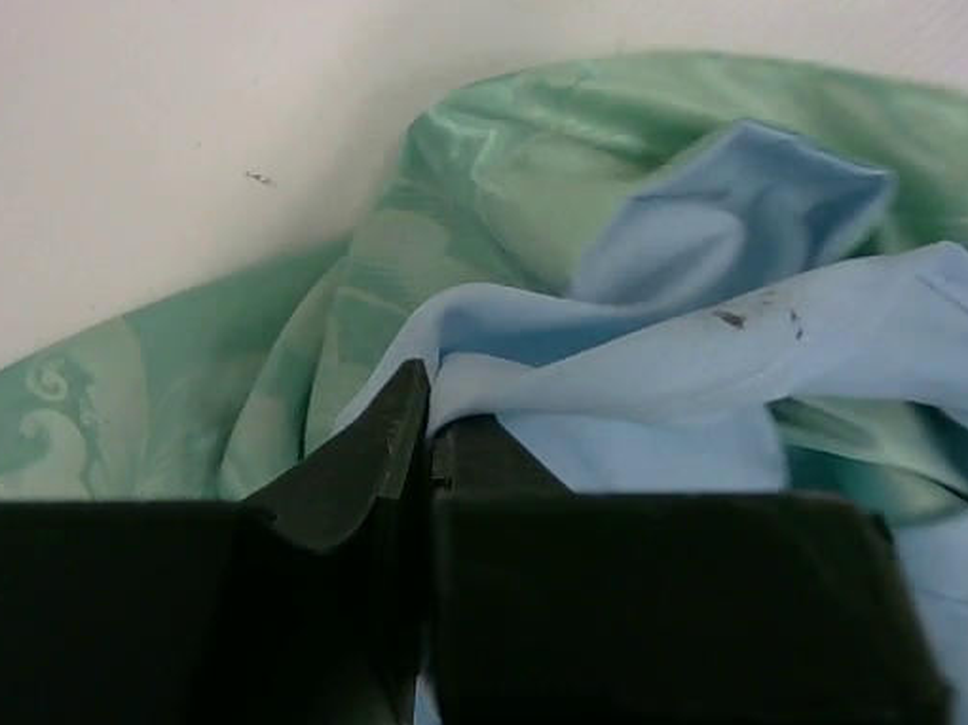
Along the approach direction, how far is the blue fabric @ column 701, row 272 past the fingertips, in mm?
62 millimeters
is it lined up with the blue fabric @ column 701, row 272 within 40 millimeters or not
No
